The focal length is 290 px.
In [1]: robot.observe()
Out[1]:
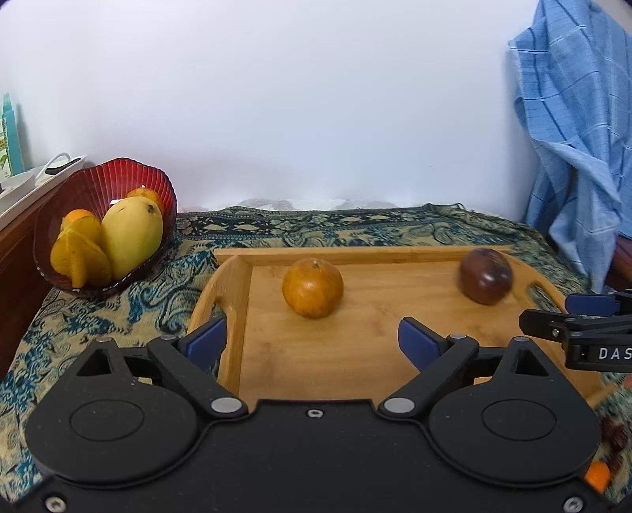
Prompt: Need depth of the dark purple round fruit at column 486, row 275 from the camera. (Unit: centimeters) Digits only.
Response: 25.7

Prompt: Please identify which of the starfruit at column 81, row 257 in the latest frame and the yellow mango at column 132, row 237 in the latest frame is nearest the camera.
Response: starfruit

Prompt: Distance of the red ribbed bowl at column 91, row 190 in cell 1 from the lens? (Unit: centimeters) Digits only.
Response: 34.6

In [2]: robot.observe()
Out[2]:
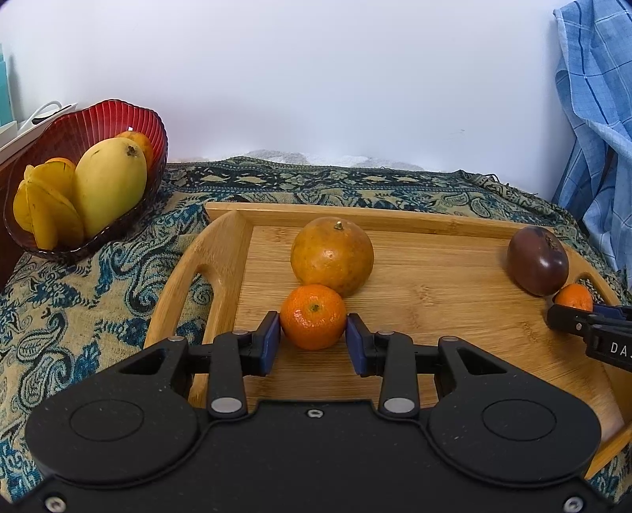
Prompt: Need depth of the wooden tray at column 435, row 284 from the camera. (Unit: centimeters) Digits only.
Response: 20.9

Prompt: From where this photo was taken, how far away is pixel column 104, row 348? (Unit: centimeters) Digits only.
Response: 14.6

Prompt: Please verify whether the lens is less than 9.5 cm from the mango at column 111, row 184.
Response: no

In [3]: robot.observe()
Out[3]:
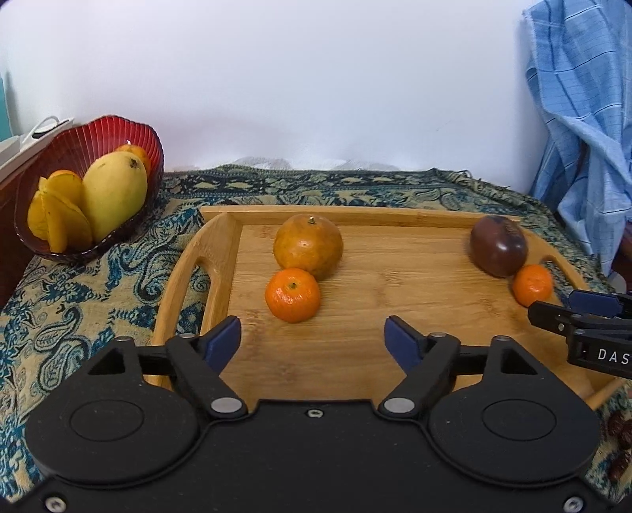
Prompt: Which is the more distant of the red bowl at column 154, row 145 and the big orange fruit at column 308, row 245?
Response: red bowl

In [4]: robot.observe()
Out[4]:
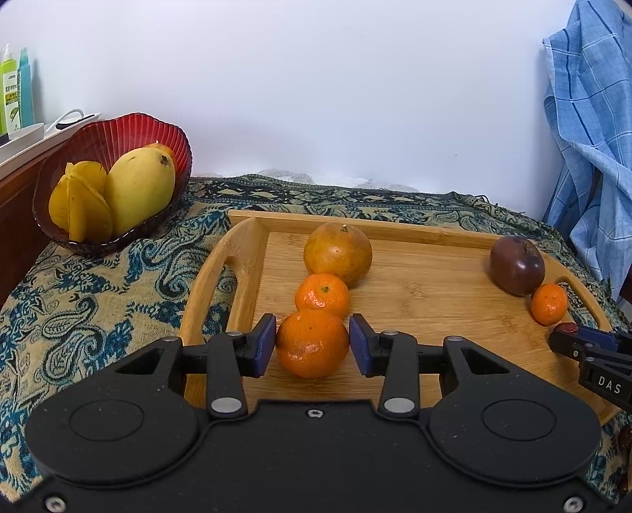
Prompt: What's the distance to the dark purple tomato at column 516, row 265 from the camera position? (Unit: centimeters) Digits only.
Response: 22.6

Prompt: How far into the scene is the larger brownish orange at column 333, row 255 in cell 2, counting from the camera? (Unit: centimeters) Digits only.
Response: 16.9

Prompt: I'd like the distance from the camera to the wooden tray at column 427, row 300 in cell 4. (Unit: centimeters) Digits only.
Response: 23.0

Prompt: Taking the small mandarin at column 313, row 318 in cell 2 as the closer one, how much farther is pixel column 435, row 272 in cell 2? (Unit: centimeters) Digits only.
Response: 7.2

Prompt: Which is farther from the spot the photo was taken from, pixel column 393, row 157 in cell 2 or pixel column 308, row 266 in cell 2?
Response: pixel column 393, row 157 in cell 2

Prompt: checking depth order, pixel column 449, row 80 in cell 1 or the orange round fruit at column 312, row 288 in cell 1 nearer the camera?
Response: orange round fruit at column 312, row 288 in cell 1

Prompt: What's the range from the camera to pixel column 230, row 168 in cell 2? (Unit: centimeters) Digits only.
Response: 36.5

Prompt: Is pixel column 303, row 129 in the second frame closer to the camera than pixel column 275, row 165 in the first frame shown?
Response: yes

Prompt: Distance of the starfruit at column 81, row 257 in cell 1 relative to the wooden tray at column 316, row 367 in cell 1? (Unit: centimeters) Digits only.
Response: 25.2

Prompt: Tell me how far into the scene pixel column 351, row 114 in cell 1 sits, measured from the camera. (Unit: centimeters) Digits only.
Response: 48.1

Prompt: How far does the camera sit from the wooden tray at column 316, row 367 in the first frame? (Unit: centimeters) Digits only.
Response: 21.2

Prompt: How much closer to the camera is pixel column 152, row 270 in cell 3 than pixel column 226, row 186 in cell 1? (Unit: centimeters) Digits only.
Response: 30.0

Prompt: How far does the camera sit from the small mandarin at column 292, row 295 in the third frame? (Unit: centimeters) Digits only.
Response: 18.5

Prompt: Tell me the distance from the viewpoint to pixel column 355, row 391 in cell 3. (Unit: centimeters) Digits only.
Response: 16.2

